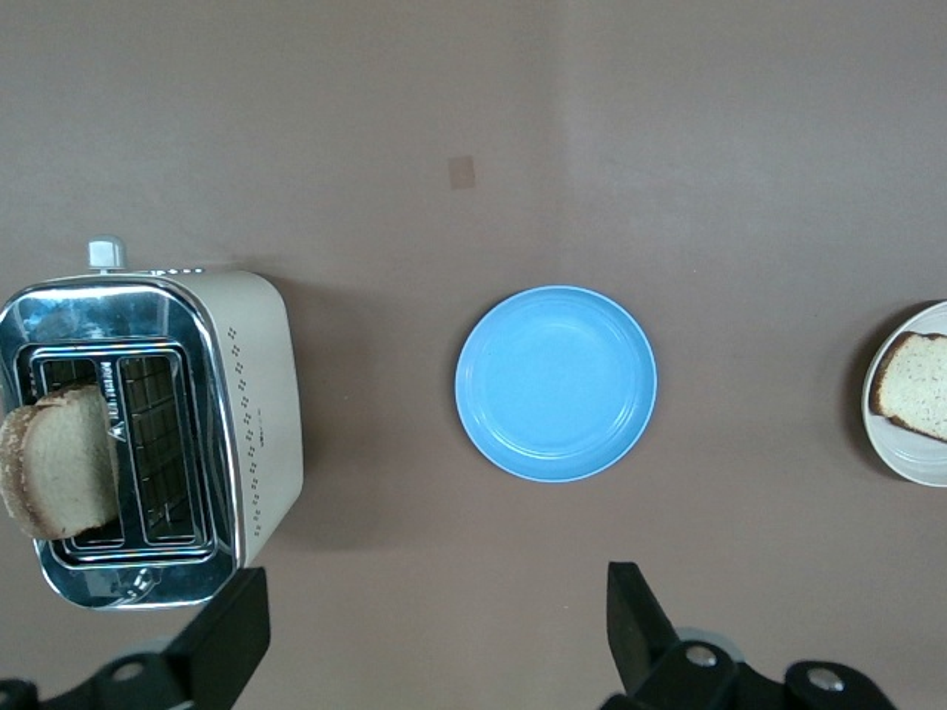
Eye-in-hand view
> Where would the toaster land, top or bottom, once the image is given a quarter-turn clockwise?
top
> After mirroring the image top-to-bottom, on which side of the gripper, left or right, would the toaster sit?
left
